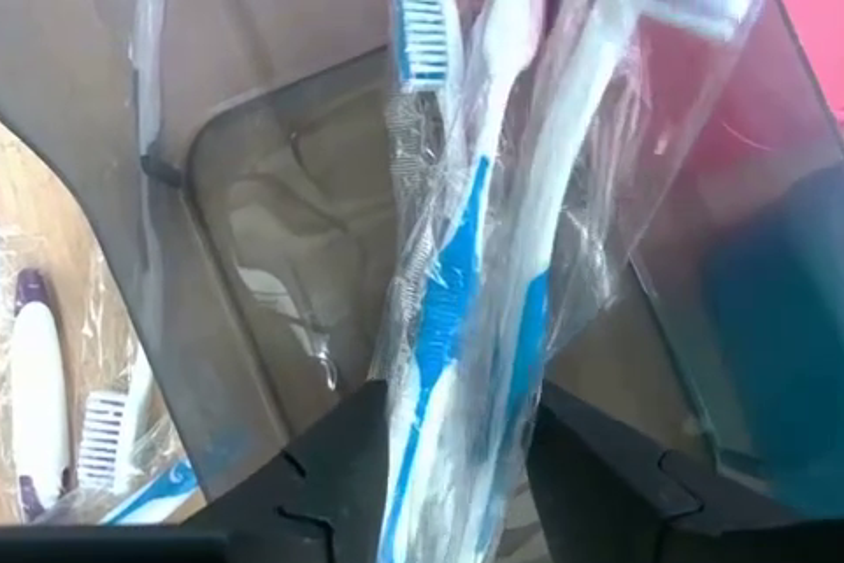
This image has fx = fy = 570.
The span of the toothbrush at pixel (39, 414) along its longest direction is 7.1 centimeters.
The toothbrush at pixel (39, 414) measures 1.5 centimeters across.
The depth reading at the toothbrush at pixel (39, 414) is 16.6 centimeters.
